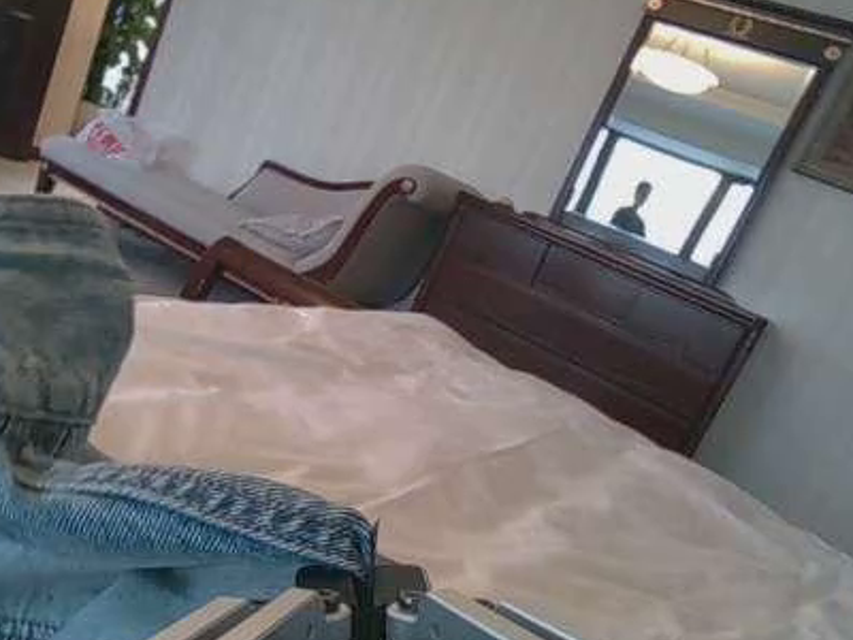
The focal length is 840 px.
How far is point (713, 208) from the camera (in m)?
3.138
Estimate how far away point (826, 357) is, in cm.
301.2
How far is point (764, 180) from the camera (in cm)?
304.3
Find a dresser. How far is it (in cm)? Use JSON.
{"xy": [640, 340], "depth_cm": 286.4}
